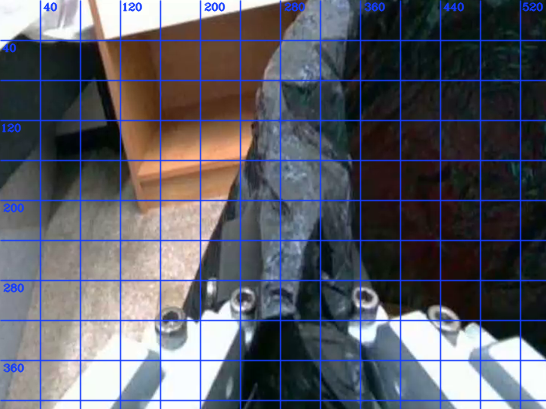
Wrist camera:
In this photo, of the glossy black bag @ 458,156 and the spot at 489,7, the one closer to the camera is the spot at 489,7.
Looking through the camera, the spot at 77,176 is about 92.7 centimetres away.
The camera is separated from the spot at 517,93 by 19.2 centimetres.
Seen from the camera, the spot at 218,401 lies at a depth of 7.7 centimetres.
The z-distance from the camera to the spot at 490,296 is 23.1 centimetres.
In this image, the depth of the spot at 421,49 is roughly 17.6 centimetres.
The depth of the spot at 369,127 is 19.1 centimetres.
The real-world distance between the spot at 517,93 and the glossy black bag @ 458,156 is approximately 3.4 centimetres.
